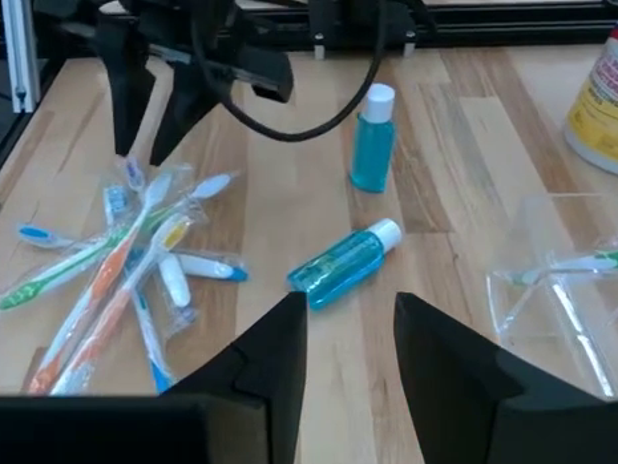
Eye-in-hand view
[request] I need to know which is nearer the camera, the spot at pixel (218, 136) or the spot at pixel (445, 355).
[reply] Going with the spot at pixel (445, 355).
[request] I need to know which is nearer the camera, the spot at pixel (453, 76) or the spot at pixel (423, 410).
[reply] Going with the spot at pixel (423, 410).
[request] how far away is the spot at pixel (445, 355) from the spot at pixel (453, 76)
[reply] Just about 48.3 cm.
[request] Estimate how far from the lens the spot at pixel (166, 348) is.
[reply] The depth is 28.5 cm.
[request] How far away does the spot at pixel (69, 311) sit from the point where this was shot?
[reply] 30.4 cm.
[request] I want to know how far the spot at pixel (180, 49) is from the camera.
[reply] Its depth is about 30.8 cm.
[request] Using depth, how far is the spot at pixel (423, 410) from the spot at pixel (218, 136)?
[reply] approx 38.4 cm
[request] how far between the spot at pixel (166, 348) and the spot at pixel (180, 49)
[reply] ~20.9 cm
